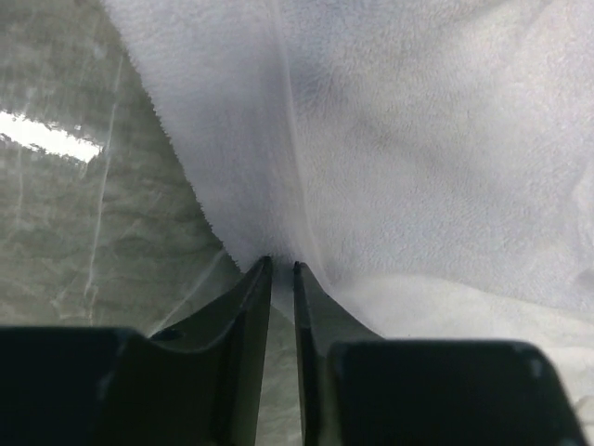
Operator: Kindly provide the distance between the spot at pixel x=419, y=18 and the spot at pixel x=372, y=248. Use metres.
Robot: 0.087 metres
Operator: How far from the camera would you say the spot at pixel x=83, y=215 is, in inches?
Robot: 4.8 inches
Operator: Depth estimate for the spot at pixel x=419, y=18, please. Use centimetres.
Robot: 12.1 centimetres
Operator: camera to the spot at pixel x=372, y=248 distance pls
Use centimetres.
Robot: 15.6 centimetres
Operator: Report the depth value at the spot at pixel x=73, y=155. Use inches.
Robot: 4.4 inches
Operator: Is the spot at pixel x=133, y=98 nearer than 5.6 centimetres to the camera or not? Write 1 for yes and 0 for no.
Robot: 0
